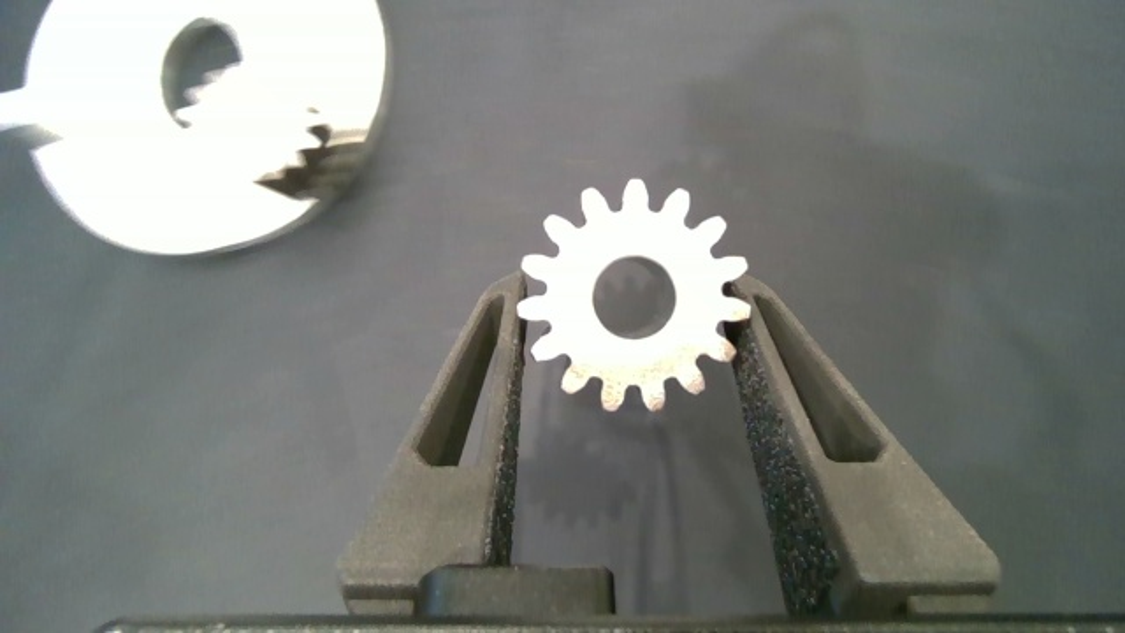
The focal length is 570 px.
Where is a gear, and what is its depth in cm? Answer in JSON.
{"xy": [635, 359], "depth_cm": 10.2}
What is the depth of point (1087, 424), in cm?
17.6
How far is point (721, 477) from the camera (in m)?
0.19
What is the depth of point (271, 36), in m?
0.22
